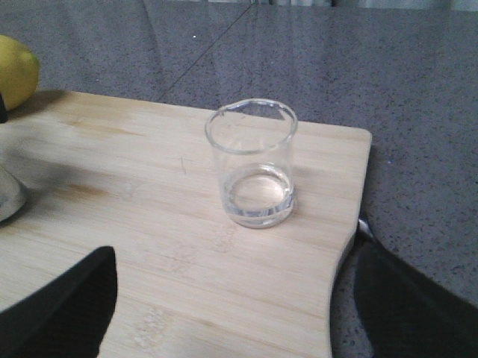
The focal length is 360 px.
Compute the x-y correction (gripper frame, no approach) needed to point the gripper at the lemon. Give it in cm.
Answer: Left: 18.7 cm, up: 4.6 cm
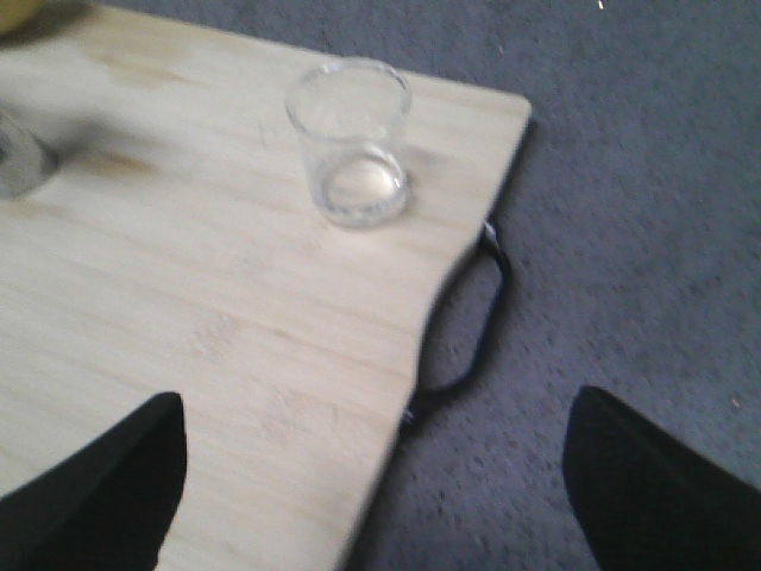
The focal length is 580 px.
Compute the x-y correction (gripper frame, no approach) needed to point the gripper at the lemon. Give it in cm.
Answer: Left: 21.5 cm, up: 8.7 cm
